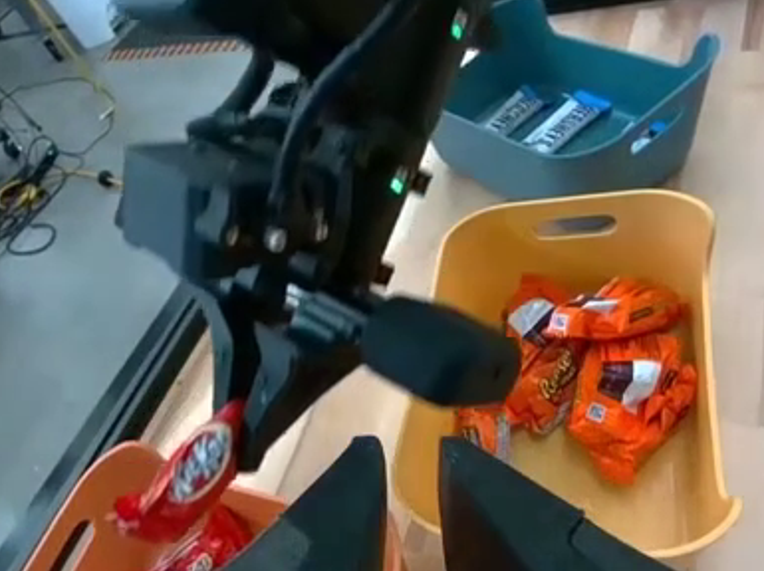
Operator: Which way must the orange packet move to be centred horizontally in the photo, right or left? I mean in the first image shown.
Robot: Left.
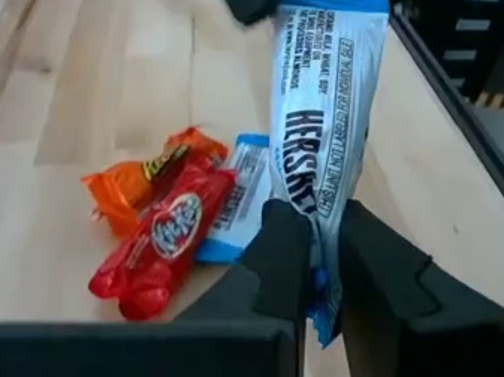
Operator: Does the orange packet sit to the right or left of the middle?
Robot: Left.
